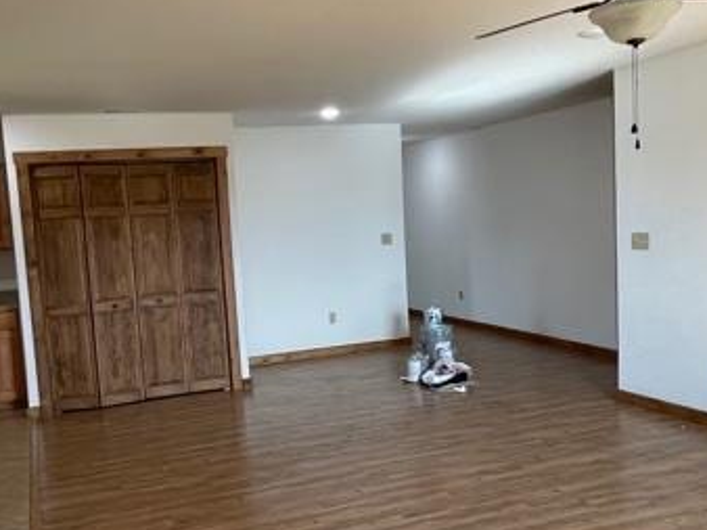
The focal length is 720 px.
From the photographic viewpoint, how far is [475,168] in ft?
28.6

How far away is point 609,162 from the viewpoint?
6.69 metres

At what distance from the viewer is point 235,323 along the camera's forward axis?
249 inches

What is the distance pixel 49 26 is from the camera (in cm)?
330

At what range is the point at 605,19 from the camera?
2484mm

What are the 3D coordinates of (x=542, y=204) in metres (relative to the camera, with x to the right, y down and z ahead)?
(1.98, -0.63, 7.62)

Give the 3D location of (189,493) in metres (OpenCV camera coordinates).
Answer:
(-0.91, 1.26, 3.88)

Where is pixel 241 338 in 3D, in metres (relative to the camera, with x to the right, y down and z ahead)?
(-1.01, 0.66, 6.38)

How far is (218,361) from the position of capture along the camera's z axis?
6.33 meters

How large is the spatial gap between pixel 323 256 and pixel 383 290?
796 mm

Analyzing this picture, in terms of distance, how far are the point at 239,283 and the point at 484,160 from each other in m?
3.62

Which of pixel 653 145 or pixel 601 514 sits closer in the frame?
pixel 601 514

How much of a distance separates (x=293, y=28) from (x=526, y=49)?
5.00 ft

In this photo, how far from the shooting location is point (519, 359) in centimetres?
705

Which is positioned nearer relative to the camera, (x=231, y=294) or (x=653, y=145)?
(x=653, y=145)

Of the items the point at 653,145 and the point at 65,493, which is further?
the point at 653,145

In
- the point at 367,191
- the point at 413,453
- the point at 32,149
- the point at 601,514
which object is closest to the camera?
the point at 601,514

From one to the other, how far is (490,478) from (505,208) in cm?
478

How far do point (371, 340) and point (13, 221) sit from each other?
3.81 metres

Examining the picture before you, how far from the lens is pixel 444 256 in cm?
954

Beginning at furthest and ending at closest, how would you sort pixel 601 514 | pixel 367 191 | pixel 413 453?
pixel 367 191 > pixel 413 453 > pixel 601 514

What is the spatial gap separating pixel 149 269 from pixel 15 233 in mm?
1084

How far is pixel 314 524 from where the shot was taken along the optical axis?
3.41 m
